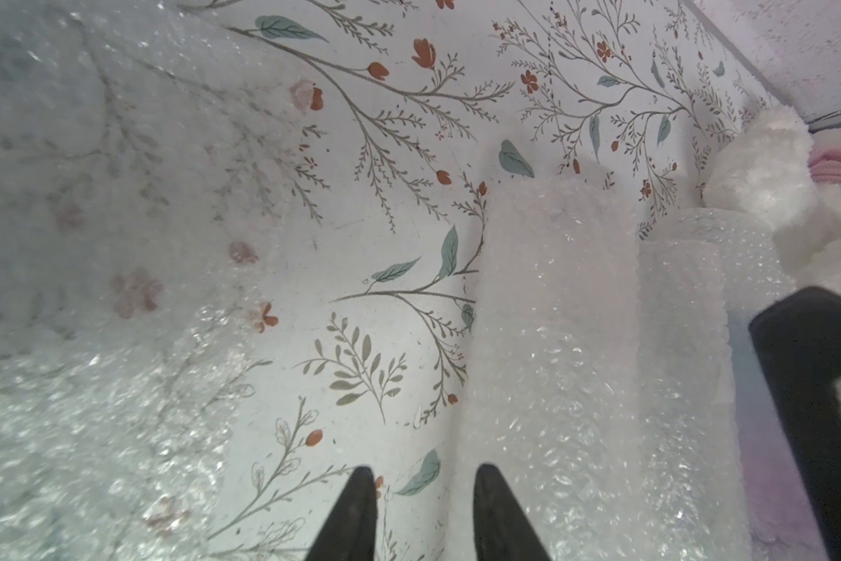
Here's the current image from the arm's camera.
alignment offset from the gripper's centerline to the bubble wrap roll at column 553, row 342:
Right by 5.7 centimeters and down by 2.5 centimeters.
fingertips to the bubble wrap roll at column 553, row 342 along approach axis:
8.5 centimeters.
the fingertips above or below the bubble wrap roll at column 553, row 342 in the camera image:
Below.
